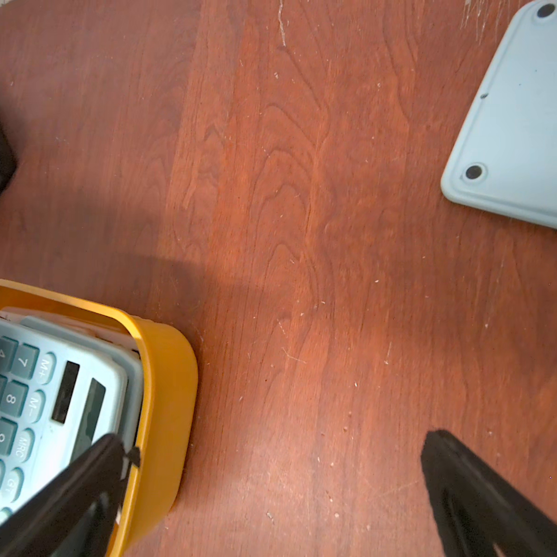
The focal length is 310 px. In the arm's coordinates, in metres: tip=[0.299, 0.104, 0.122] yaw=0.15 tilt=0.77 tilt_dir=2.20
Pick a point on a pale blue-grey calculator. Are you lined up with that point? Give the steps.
Pale blue-grey calculator: at (36, 395)
Where the gripper would land if lowered vertically: (353, 393)
Offset right in the image: about -0.165 m
Offset up in the image: about 0.001 m
Image right, in the arm's axes = (cos(yaw), sin(yaw)) = (cos(0.15), sin(0.15)) = (0.989, 0.149)
Image up, in the arm's axes = (-sin(yaw), cos(yaw)) = (-0.149, 0.989)
Move = offset right * image right + offset up * image up = -0.165 * (0.989, 0.149) + 0.001 * (-0.149, 0.989) = (-0.163, -0.024) m
Goal = tip + move = (0.299, 0.104) + (-0.163, -0.024) = (0.136, 0.080) m
Length of the move = sqrt((-0.163)^2 + (-0.024)^2) = 0.165 m
Lined up (within 0.02 m)? 0.165 >= 0.02, so no
